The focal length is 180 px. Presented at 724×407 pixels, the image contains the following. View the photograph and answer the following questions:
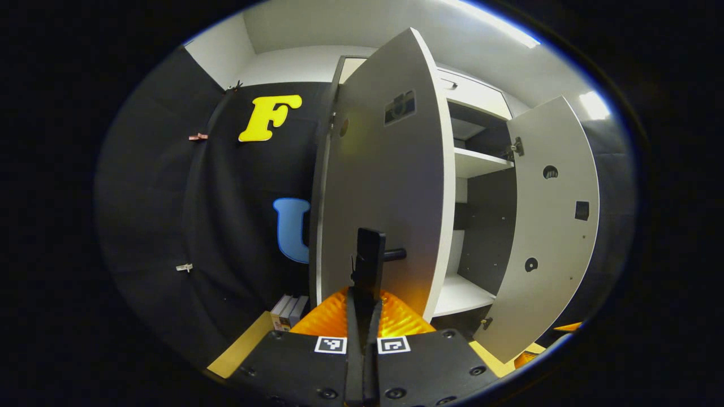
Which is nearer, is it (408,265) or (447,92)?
(408,265)

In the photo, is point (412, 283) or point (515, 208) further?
point (515, 208)

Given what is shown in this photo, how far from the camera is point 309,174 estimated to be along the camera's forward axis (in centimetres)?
72.0

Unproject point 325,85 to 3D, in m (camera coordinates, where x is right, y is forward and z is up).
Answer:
(-0.190, 0.757, 0.736)

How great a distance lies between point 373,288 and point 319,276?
10.24 inches

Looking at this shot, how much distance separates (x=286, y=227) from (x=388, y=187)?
2.115 feet

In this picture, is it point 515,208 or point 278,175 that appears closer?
point 515,208

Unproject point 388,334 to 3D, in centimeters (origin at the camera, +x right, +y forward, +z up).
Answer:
(1.4, 6.9, -7.5)

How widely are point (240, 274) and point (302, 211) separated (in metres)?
0.491

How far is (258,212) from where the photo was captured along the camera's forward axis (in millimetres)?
689

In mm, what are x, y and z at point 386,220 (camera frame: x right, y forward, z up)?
(24, 165, -15)

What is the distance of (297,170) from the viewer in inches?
28.14

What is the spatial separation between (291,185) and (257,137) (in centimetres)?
32.1

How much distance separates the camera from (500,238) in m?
0.419

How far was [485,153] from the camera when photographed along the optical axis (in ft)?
1.630

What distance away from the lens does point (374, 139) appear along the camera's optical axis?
0.197m

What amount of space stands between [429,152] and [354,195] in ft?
0.407

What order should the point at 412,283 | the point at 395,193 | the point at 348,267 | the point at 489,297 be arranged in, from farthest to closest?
1. the point at 489,297
2. the point at 348,267
3. the point at 395,193
4. the point at 412,283

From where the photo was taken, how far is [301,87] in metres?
0.732

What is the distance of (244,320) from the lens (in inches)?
26.21

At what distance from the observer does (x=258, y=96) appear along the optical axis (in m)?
0.682

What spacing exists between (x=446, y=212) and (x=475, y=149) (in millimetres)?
633

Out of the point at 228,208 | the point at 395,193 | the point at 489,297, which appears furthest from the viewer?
the point at 228,208
